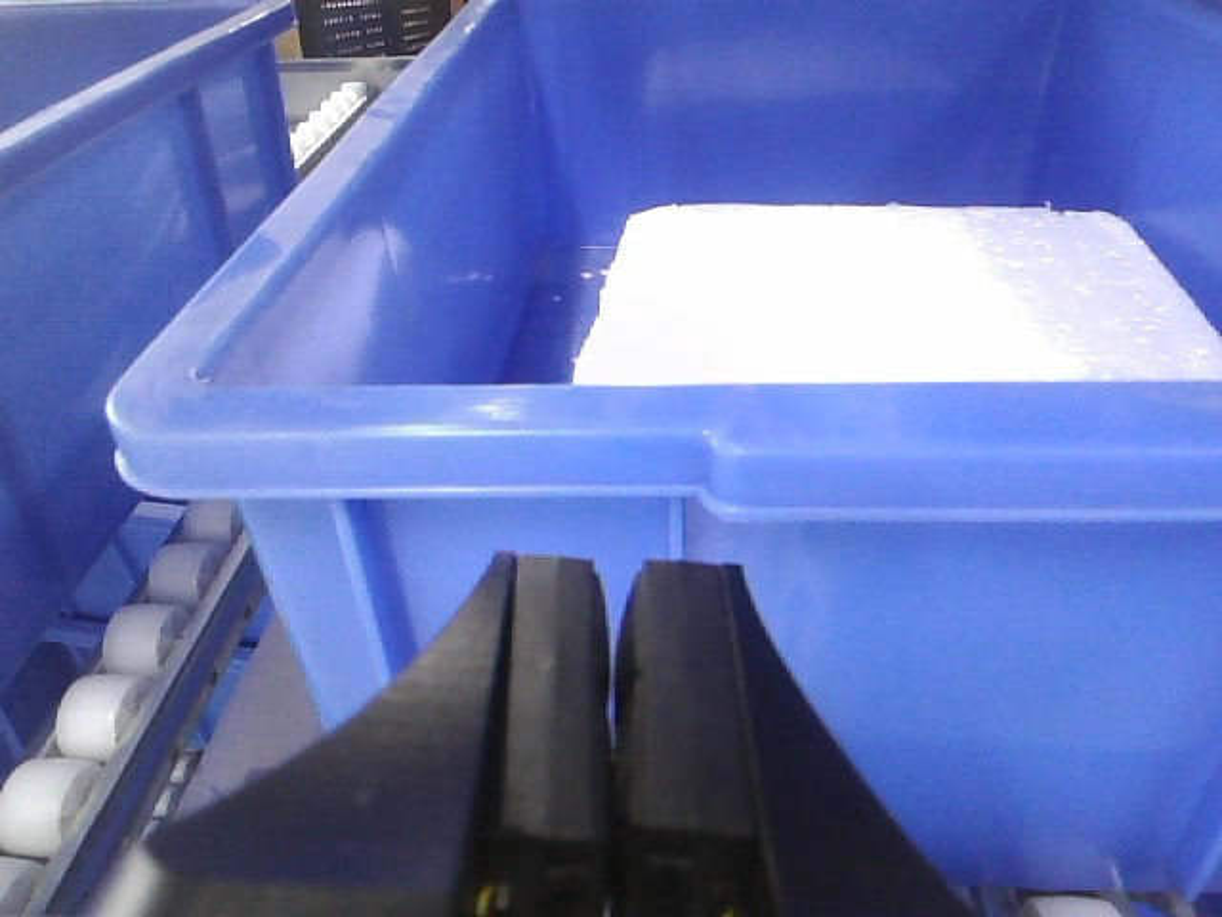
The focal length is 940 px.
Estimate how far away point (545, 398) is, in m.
0.169
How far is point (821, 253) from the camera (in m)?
0.437
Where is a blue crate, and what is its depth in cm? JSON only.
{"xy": [669, 438], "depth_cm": 16.0}
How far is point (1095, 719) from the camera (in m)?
0.215
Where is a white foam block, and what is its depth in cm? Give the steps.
Position in the image: (898, 285)
Edges: (600, 295), (1188, 295)
Apparent size = 1188 - 600 = 588 px
Actual size: about 24.1 cm
Depth = focal length * actual size / apparent size = 940 * 24.1 / 588 = 38.5 cm
